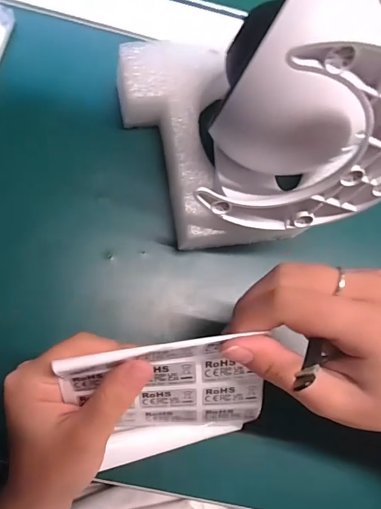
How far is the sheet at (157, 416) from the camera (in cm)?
21.7
